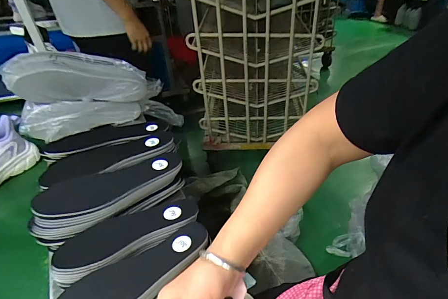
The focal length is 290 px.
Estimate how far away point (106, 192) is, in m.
0.481
